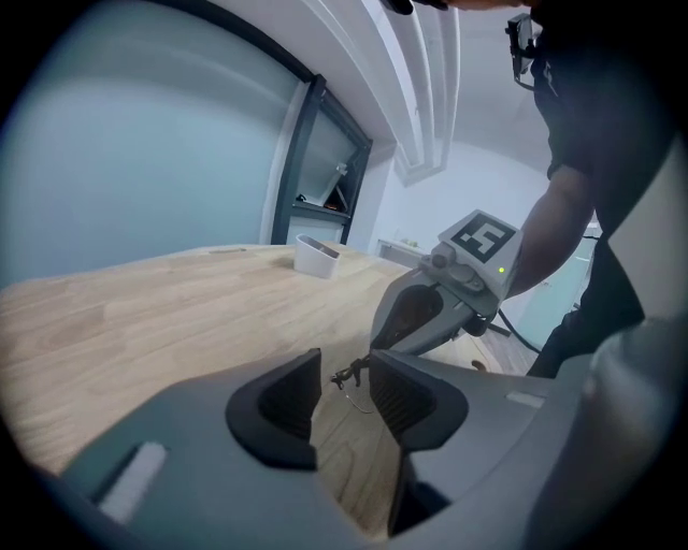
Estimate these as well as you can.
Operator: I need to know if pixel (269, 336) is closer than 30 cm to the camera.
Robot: Yep
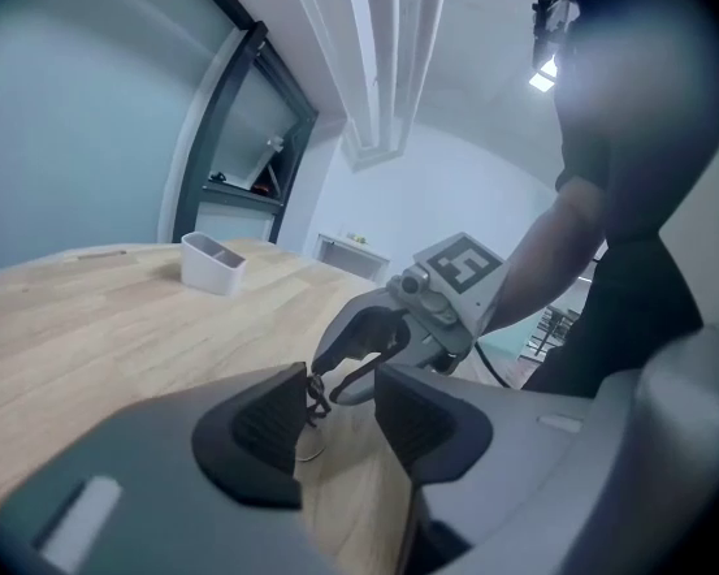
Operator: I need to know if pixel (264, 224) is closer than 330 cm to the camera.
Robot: Yep
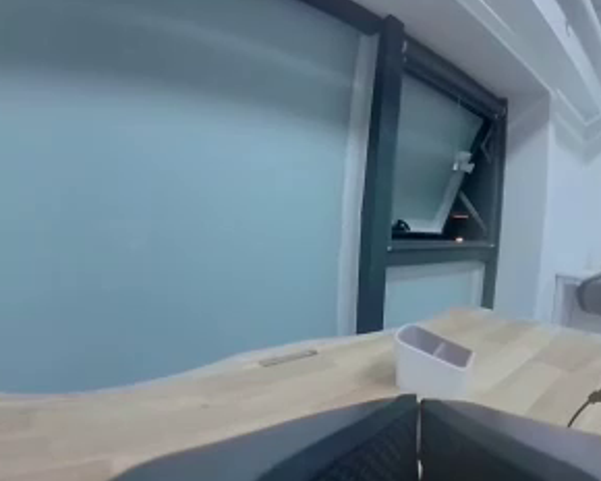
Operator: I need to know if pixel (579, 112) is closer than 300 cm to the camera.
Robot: Yep
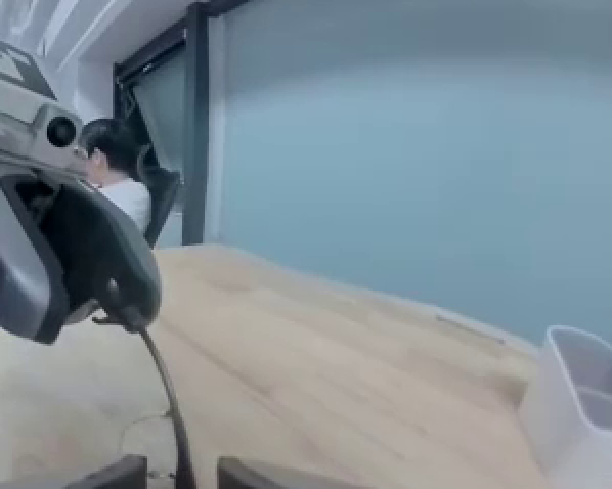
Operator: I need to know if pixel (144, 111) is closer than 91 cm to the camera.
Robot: Nope
